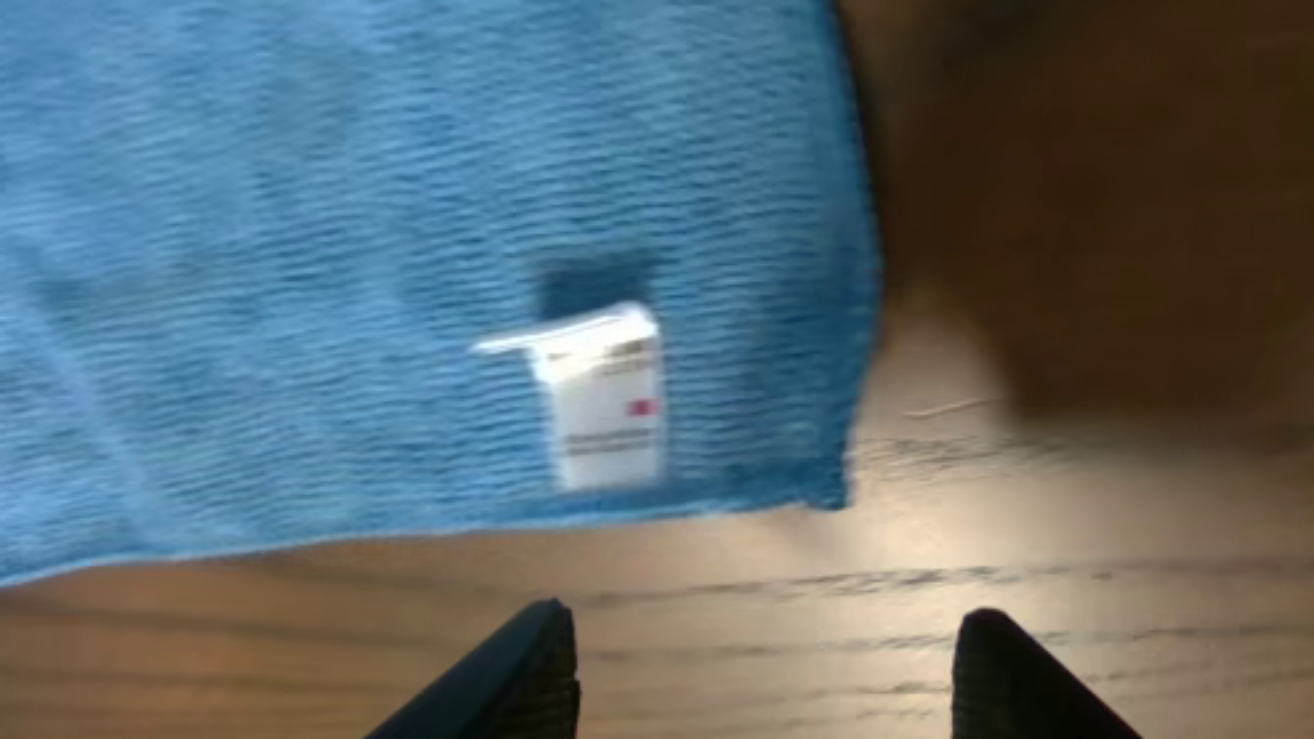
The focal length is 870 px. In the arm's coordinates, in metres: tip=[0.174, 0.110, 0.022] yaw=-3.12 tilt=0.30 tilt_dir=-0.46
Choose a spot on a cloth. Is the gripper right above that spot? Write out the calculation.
Cloth: at (349, 126)
Spot straight below the gripper: (829, 522)
Offset right in the image ~ -0.075 m
Offset up in the image ~ 0.057 m
Image right, in the arm's axes = (cos(yaw), sin(yaw)) = (cos(-3.12), sin(-3.12)) = (-1.000, -0.022)
Image up, in the arm's axes = (-sin(yaw), cos(yaw)) = (0.022, -1.000)
Move = offset right * image right + offset up * image up = -0.075 * (-1.000, -0.022) + 0.057 * (0.022, -1.000) = (0.076, -0.055) m
New position = tip + move = (0.174, 0.110) + (0.076, -0.055) = (0.250, 0.055) m
Distance to move = sqrt(0.076**2 + (-0.055)**2) = 0.094 m
Lined up (within 0.02 m)? 0.094 >= 0.02, so no
